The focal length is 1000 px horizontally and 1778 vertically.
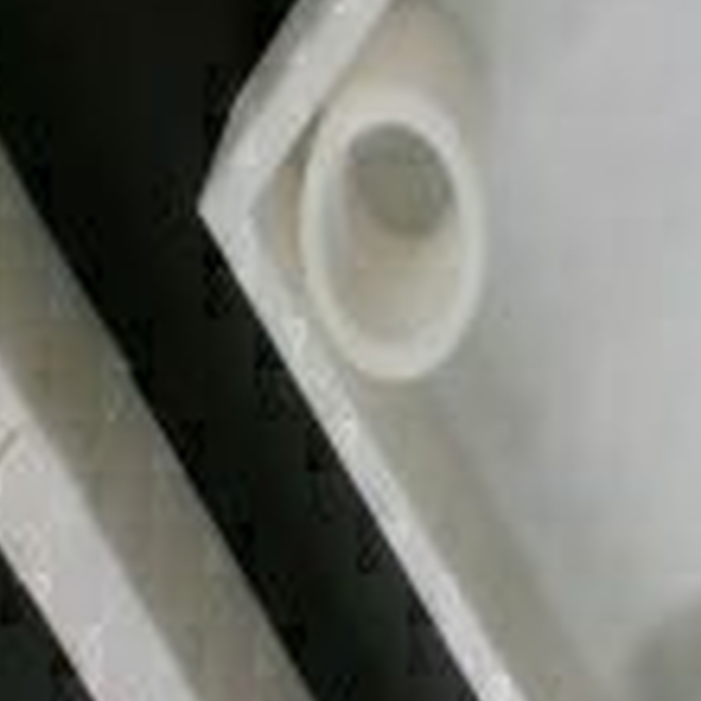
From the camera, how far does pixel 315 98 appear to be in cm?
17.3

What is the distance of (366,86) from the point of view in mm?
177

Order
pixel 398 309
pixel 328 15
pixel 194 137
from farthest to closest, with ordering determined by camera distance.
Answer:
pixel 194 137 > pixel 398 309 > pixel 328 15

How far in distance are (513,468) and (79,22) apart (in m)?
0.11

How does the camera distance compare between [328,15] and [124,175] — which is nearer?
[328,15]

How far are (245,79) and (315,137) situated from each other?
0.03 m

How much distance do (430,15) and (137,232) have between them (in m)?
0.07

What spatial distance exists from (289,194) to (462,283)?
34 mm

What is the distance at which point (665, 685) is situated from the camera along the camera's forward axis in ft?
0.75

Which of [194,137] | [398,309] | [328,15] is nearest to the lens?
[328,15]

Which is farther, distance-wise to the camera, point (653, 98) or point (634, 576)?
point (634, 576)

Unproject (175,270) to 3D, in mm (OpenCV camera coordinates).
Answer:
(-39, -10, 222)

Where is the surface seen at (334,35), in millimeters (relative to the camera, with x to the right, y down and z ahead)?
(-3, -30, 170)

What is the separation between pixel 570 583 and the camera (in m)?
0.22

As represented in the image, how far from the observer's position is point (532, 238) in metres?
0.20

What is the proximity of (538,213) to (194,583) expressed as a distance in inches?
3.50

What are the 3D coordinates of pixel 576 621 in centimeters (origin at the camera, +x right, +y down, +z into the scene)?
(4.9, 3.3, 22.7)

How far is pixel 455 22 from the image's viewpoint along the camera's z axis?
19.4 cm

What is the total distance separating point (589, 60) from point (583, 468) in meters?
0.05

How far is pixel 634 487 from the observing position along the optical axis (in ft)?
0.71

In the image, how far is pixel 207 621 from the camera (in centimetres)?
22.7

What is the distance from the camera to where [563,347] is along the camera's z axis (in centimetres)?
20.9
